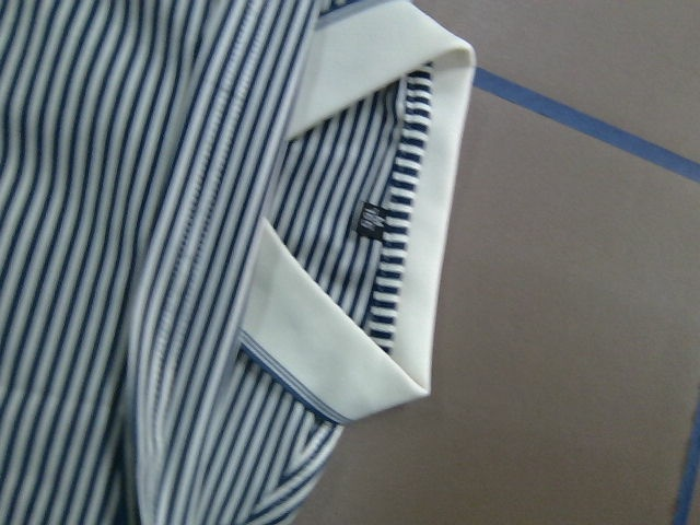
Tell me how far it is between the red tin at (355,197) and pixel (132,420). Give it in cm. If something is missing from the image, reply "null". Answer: null
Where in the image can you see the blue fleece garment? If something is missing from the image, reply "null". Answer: null
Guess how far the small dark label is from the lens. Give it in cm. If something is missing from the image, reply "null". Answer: approximately 22.7 centimeters
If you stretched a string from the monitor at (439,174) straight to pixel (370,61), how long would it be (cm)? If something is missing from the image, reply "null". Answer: null
